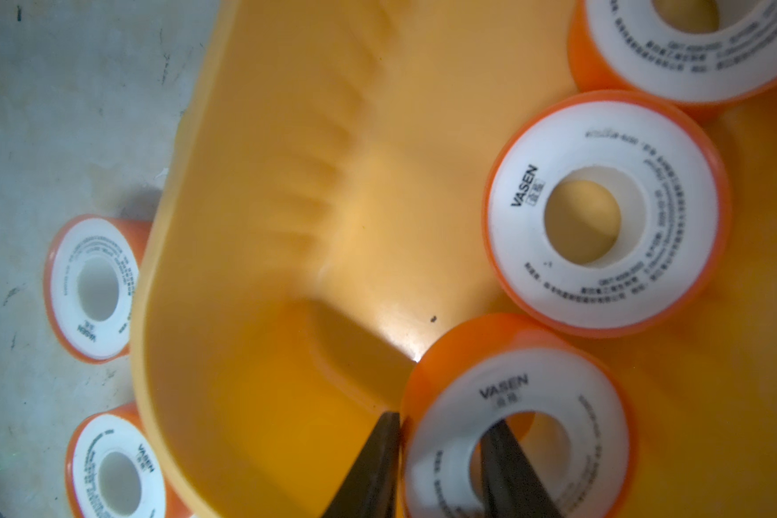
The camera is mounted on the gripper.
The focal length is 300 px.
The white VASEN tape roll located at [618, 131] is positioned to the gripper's right.
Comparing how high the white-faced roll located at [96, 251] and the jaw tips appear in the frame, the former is higher.
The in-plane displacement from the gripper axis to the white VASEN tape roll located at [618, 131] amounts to 0.056 meters right and 0.080 meters up.
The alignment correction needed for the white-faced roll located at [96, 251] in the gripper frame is 0.167 meters left and 0.025 meters up.
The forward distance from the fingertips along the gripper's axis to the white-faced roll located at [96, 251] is 0.070 meters.
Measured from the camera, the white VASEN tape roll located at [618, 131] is 0.090 meters away.
